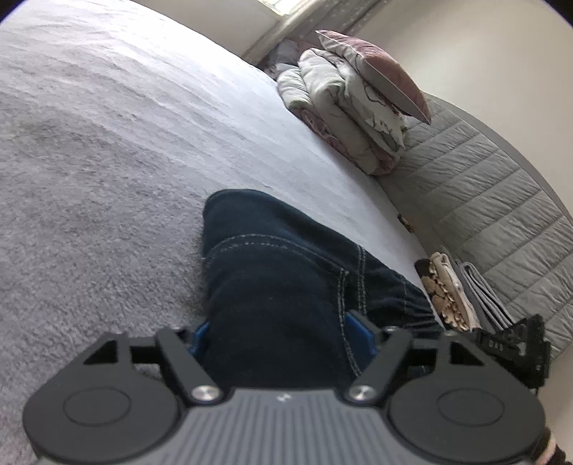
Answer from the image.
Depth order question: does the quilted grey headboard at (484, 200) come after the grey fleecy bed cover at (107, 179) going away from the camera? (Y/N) Y
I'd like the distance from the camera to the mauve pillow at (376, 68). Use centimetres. 69.3
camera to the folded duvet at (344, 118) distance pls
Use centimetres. 87.3
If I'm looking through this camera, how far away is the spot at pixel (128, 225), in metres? 0.142
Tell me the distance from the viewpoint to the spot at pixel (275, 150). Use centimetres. 43.4
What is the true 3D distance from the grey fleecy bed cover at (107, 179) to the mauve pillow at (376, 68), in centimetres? 88.3
